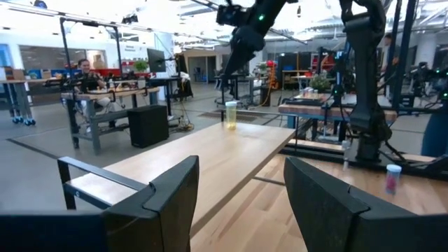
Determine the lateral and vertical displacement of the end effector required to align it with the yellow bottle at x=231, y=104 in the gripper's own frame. Right: 0.2 cm; down: 7.3 cm.
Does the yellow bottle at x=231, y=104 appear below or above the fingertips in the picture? Above.
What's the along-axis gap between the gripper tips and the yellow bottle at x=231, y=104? Roughly 41.4 cm.
